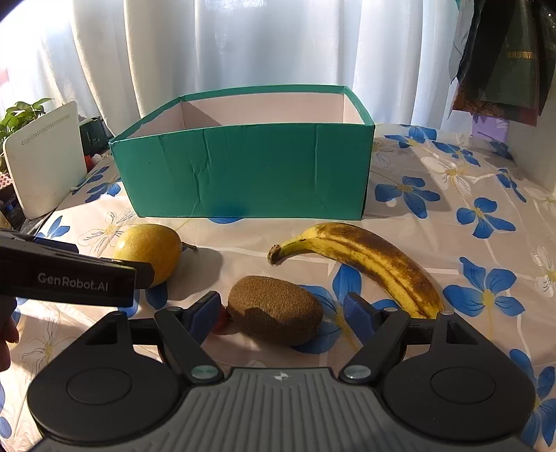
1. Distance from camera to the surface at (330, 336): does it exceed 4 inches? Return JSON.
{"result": true}
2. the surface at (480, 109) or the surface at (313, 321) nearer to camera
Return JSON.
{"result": "surface at (313, 321)"}
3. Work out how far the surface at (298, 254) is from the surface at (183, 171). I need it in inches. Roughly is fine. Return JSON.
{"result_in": 6}
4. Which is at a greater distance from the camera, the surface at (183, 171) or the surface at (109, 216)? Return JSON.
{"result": "surface at (109, 216)"}
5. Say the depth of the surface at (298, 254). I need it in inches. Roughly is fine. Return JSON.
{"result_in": 10}
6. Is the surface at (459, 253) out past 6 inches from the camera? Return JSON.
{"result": true}
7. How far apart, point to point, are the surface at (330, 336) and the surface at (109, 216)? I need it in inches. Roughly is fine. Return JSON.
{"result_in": 13}
